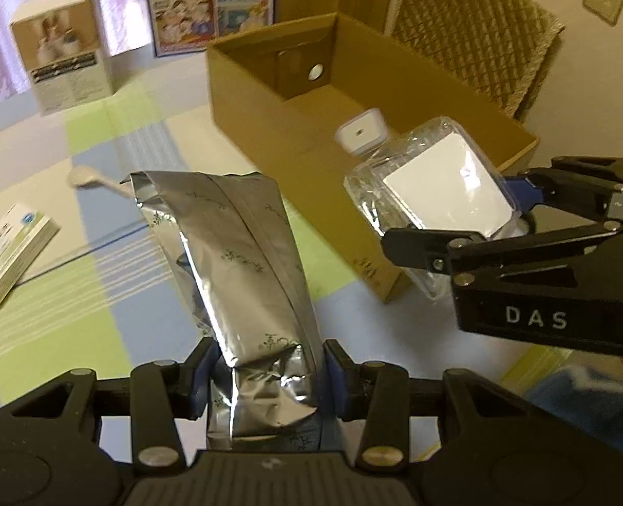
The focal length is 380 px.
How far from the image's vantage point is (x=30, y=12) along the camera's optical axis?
0.36 metres

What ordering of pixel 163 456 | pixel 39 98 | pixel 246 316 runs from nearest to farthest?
pixel 163 456, pixel 246 316, pixel 39 98

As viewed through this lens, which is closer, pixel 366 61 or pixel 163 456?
pixel 163 456

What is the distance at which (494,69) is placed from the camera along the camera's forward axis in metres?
0.72

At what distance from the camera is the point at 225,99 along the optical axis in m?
0.42

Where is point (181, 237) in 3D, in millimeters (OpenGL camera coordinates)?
(-40, 5, -115)

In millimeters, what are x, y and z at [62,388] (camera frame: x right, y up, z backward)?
(-61, -34, -76)

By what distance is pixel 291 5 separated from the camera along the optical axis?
0.77m

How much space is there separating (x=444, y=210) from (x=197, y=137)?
394 millimetres

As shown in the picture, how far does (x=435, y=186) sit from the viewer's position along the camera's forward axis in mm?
182

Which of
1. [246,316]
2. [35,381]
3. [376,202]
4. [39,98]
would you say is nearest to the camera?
[246,316]

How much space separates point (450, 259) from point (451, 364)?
0.24 m

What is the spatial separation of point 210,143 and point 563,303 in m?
0.46

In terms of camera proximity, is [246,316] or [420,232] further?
[420,232]

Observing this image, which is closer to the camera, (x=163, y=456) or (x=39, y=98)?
(x=163, y=456)

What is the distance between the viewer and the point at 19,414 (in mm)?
61

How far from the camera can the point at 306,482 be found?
55mm

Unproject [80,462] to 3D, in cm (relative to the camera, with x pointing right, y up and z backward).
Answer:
(-3.8, -3.6, -5.0)

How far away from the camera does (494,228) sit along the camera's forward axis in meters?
0.18

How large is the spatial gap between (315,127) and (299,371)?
0.24 m

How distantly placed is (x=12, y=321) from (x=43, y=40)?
0.40m

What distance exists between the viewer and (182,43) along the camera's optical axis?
0.59 m

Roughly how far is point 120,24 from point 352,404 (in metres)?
1.62
